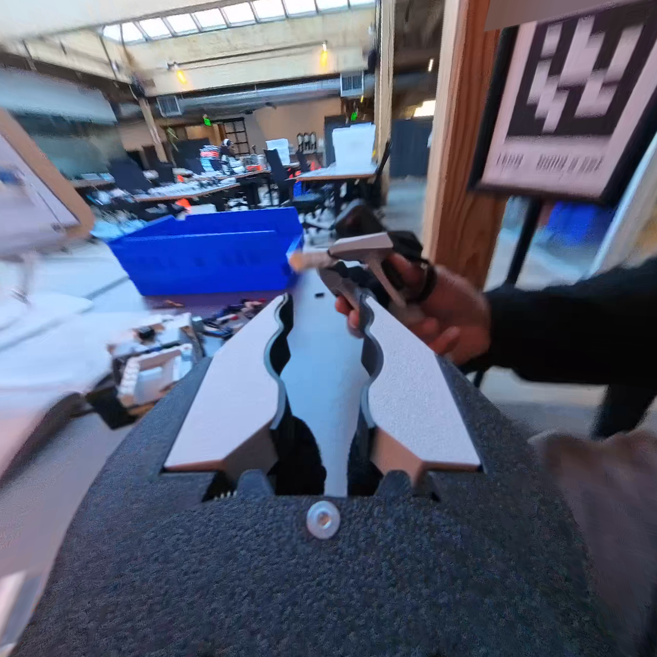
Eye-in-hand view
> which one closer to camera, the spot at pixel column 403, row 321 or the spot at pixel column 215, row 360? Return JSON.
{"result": "spot at pixel column 215, row 360"}
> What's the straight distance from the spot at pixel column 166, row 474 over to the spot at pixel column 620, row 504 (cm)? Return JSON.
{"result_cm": 39.8}
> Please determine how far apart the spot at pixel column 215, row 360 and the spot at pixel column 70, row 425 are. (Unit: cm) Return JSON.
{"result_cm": 26.8}
